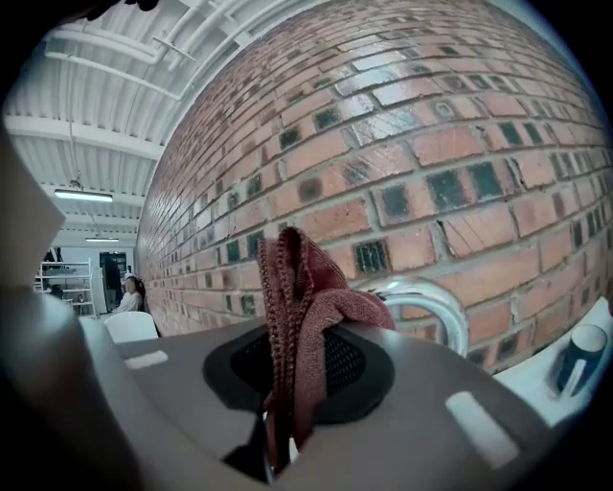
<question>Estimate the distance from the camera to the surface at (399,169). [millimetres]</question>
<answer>160</answer>
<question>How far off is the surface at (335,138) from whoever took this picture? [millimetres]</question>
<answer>200</answer>
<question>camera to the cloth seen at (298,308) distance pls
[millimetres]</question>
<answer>78</answer>
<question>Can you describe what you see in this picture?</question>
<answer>A reddish-brown cloth is at my gripper in front of a brick wall, with a curved shiny metal pipe behind it, a mug on the right and a person sitting in the background on the left.</answer>
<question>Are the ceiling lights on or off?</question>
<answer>The ceiling lights are on.</answer>
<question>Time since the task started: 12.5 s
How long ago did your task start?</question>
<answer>12.5 seconds ago</answer>
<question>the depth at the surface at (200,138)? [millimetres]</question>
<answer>460</answer>
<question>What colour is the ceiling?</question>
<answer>The ceiling is white.</answer>
